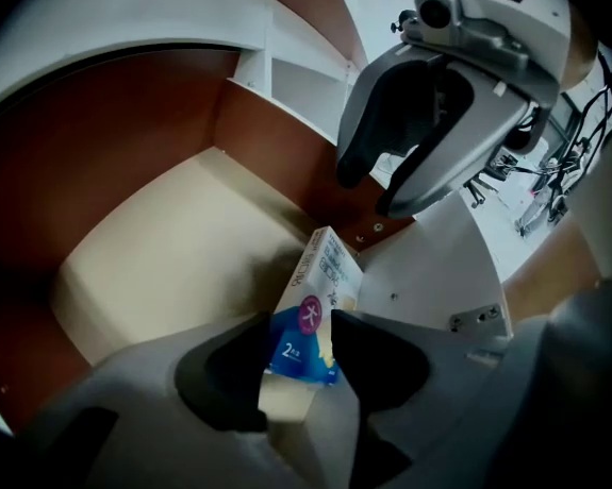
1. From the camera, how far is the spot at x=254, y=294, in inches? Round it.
Roughly 6 in from the viewpoint.
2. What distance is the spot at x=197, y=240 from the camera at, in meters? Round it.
About 0.14 m.
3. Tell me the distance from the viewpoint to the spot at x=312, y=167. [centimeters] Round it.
Looks like 18 cm.
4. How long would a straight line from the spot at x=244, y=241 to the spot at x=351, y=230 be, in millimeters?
It comes to 147 mm.
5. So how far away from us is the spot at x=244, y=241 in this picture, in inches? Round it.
It's roughly 7 in from the lens.
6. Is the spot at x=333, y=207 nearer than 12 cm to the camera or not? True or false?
false
